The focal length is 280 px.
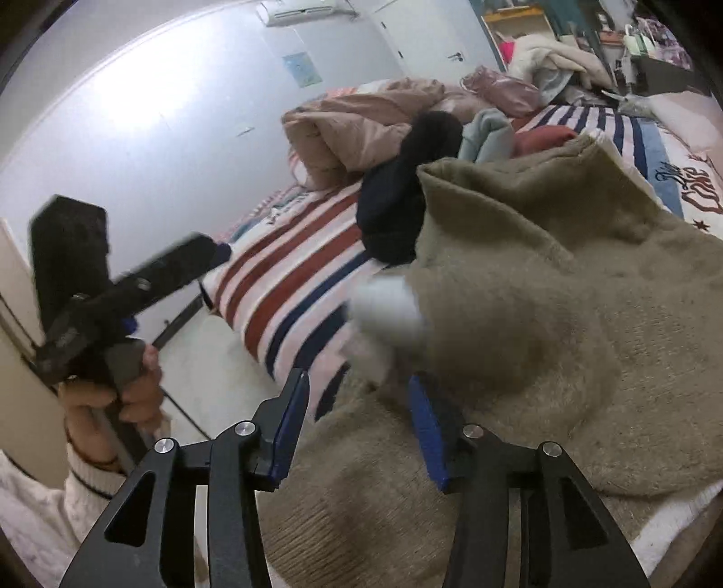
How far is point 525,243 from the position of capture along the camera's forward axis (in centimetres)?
19.6

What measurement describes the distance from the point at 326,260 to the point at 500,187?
28.2cm

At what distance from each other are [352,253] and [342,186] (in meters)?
0.418

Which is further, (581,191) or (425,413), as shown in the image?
(581,191)

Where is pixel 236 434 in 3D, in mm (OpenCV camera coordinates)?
(-37, 39, 73)

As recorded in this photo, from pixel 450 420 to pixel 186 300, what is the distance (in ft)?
7.730

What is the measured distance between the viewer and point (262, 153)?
203.7 cm

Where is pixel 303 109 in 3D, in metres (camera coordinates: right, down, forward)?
(-0.143, -0.535, 0.606)

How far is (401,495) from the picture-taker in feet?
0.397

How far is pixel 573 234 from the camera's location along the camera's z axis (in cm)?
20.8

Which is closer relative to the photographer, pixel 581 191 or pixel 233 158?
pixel 581 191

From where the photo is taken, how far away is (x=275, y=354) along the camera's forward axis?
0.330 meters

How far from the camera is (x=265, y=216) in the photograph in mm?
870

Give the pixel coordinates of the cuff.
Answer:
(387,307)

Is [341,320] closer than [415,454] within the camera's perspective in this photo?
No

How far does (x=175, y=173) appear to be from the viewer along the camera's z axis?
5.389 feet

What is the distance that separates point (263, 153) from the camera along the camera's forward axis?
204.2cm

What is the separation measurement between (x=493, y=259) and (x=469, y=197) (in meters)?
0.057
